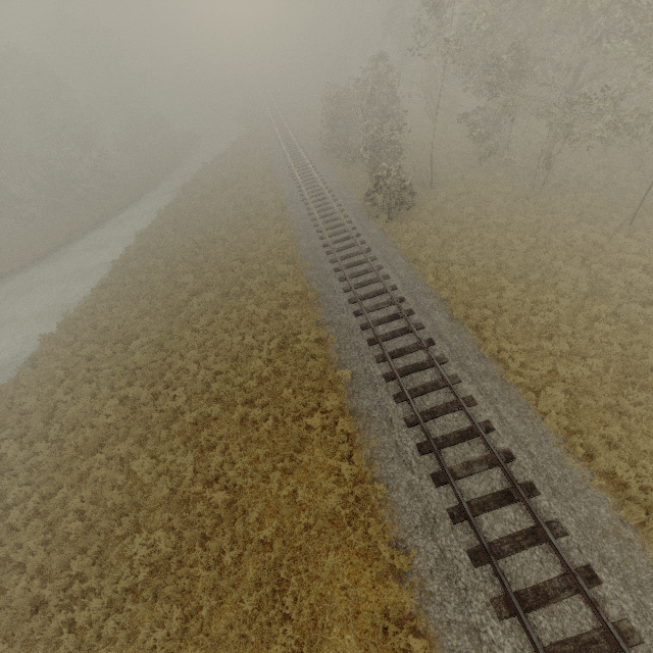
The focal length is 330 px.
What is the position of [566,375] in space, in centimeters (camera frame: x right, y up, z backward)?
(833, -171, -1131)

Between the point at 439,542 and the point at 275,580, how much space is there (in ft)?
15.1

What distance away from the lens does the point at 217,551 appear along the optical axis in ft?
32.7

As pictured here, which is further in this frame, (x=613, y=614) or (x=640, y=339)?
(x=640, y=339)

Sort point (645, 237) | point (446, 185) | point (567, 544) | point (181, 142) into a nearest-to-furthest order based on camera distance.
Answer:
point (567, 544) → point (645, 237) → point (446, 185) → point (181, 142)

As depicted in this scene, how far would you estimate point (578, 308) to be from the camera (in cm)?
1373

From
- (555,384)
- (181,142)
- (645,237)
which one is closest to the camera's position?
(555,384)

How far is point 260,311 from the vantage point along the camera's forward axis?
1742 centimetres

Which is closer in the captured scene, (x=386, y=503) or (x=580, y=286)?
(x=386, y=503)

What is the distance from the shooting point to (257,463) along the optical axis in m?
11.9

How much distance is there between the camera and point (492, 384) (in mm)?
11602

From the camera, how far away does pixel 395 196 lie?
70.1 ft

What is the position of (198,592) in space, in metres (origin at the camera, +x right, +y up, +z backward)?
(-3.66, -7.59, -9.33)

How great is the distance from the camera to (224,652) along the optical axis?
845 centimetres

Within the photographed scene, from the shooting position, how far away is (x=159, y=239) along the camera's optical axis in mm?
27578

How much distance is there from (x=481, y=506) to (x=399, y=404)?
3.82 metres

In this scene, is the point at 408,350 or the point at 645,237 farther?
the point at 645,237

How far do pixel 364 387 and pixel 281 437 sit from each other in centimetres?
373

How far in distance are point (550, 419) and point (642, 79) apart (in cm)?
1562

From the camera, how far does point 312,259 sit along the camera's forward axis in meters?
20.0
